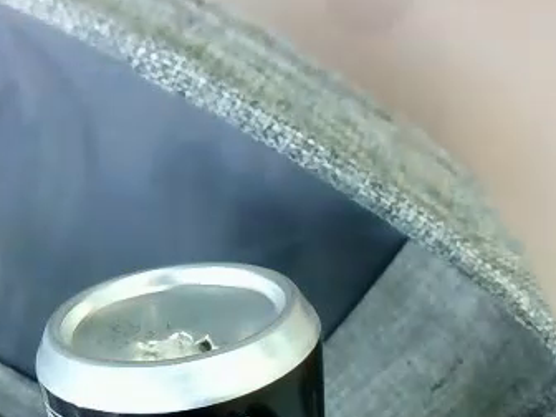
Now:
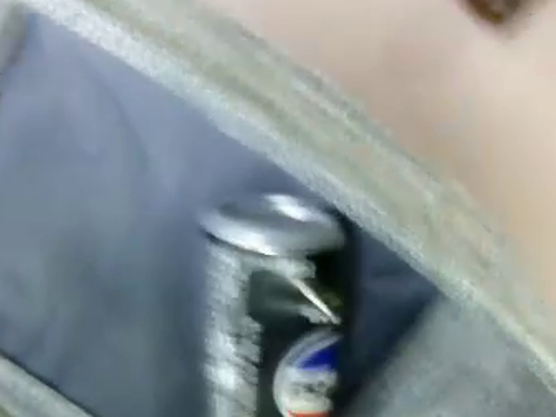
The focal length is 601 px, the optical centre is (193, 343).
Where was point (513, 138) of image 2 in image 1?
[472, 82]
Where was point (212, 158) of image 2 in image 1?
[160, 123]
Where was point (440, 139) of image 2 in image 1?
[396, 88]
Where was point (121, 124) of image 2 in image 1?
[65, 96]
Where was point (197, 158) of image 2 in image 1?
[145, 124]
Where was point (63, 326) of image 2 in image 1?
[23, 308]
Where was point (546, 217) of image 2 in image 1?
[512, 162]
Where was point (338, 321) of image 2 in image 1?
moved
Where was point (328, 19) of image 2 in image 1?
out of view
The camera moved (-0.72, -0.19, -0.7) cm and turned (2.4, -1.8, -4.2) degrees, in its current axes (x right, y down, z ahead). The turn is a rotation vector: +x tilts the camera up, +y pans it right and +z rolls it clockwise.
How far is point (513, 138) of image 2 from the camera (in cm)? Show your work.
Match in image 1: (472, 82)
Lens distortion: too large to triangulate
Depth ≈ 20.7 cm
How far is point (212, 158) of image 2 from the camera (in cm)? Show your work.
Match in image 1: (160, 123)
Lens distortion: too large to triangulate
Depth ≈ 22.4 cm
